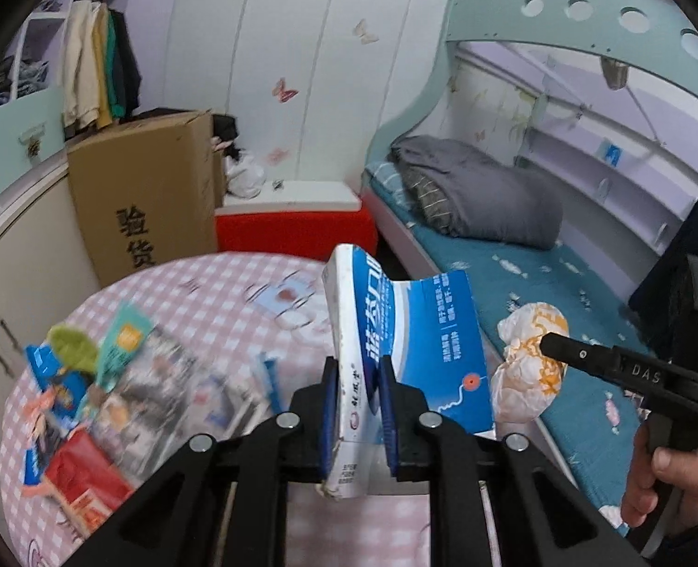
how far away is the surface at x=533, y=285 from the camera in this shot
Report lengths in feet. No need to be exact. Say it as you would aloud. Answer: three feet
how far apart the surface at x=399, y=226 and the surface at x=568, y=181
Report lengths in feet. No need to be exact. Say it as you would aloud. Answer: four feet
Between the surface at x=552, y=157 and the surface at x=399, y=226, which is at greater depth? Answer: the surface at x=552, y=157
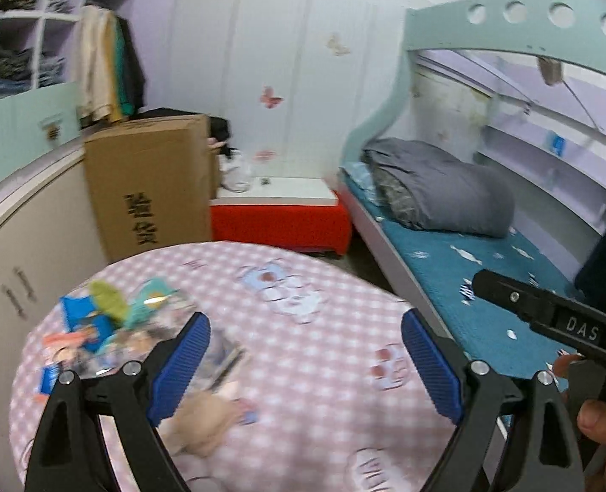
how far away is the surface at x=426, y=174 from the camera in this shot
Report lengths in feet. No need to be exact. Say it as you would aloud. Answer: four feet
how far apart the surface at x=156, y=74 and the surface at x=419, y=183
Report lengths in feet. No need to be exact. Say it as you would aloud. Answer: five feet
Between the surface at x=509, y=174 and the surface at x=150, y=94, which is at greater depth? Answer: the surface at x=509, y=174
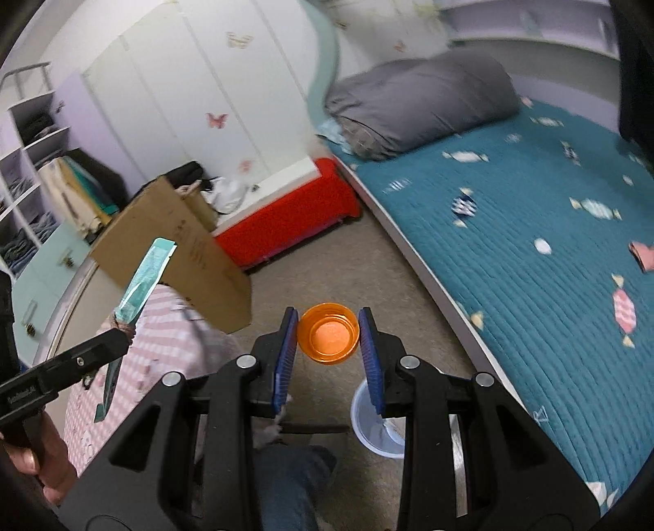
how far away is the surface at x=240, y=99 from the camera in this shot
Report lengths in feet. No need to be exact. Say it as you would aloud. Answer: four feet
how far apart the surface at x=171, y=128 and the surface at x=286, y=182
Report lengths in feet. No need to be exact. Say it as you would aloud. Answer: three feet
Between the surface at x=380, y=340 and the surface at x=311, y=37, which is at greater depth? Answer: the surface at x=311, y=37
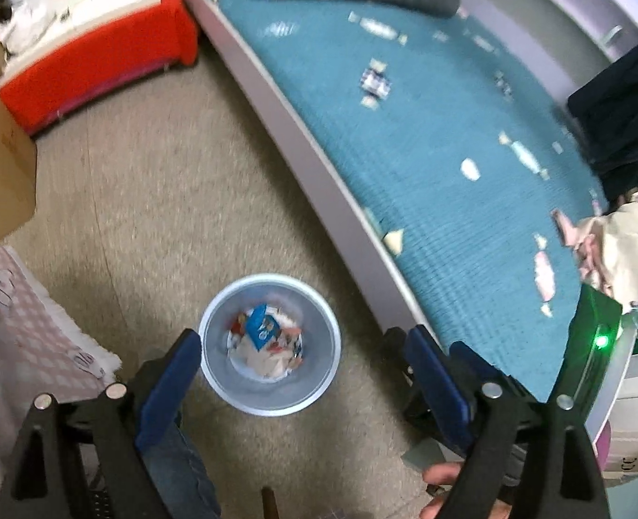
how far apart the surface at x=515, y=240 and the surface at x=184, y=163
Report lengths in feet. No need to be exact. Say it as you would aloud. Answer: three feet
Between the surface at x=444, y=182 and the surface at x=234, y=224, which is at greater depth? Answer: the surface at x=234, y=224
